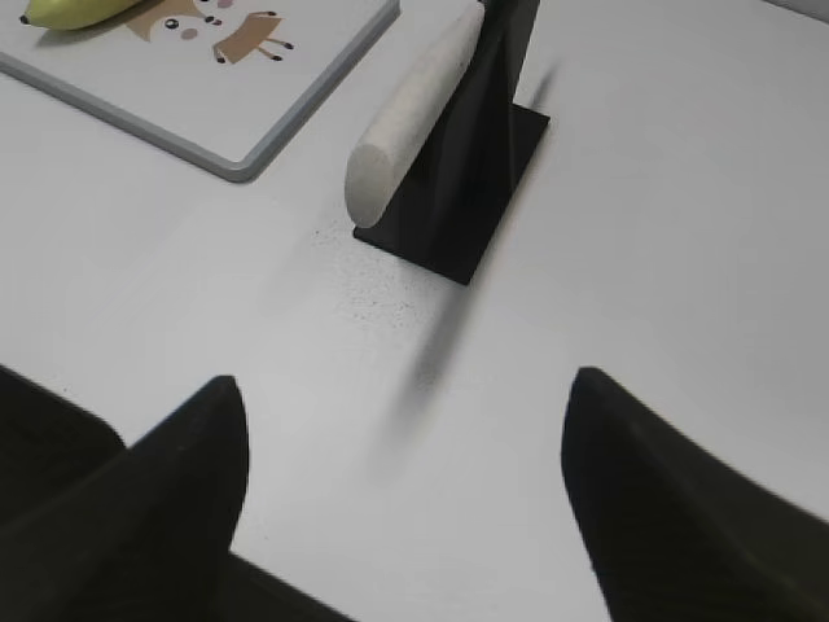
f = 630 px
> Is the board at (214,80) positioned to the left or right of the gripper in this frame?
Left.
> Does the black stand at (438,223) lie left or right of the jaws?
Right.
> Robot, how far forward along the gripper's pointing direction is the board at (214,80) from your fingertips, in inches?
14.5 inches.
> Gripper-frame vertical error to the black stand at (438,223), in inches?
Down by 1.9 inches.
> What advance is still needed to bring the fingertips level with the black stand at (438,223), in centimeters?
25.4 centimeters.
